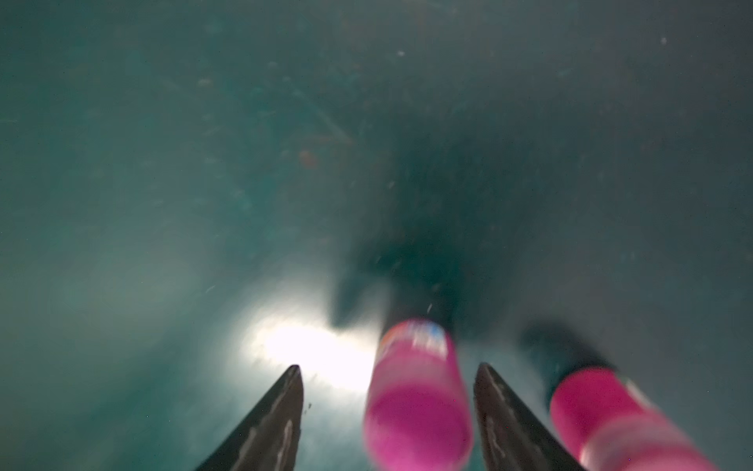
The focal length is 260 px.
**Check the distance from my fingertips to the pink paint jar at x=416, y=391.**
22 mm.

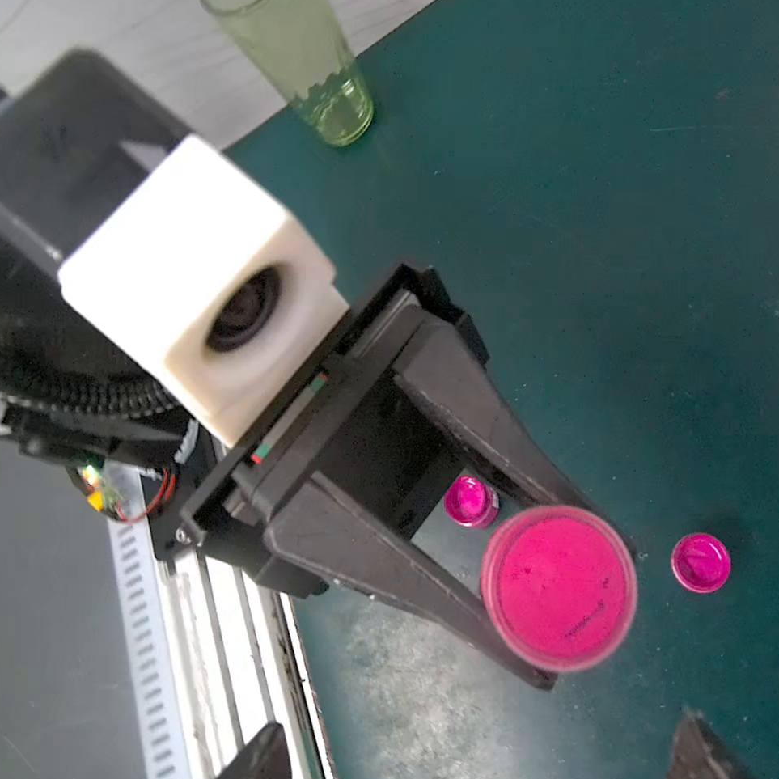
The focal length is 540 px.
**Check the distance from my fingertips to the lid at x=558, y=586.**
36 mm.

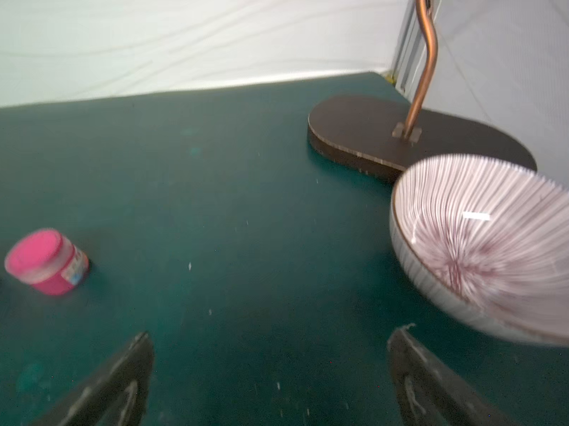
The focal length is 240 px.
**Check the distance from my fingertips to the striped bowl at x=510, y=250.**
178 mm.

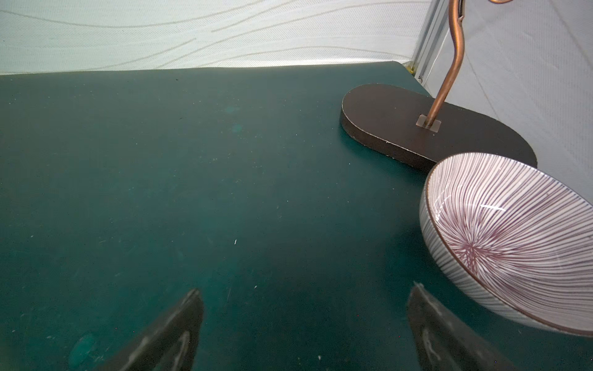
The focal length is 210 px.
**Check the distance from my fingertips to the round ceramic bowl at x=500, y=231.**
180 mm.

